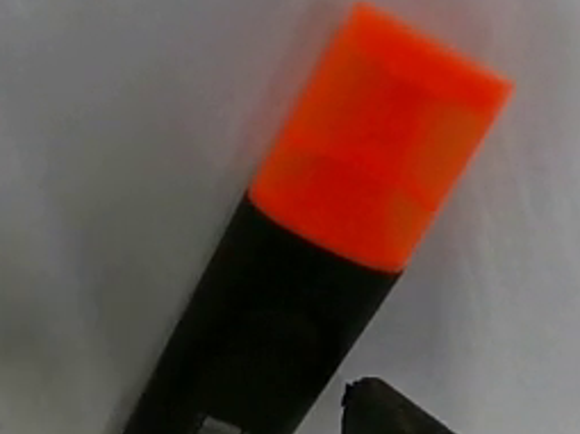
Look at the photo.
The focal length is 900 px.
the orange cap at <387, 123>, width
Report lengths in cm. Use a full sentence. Edge to edge, the orange cap at <387, 123> spans 2.5 centimeters.
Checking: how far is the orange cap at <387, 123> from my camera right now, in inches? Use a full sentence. The depth of the orange cap at <387, 123> is 4.9 inches.
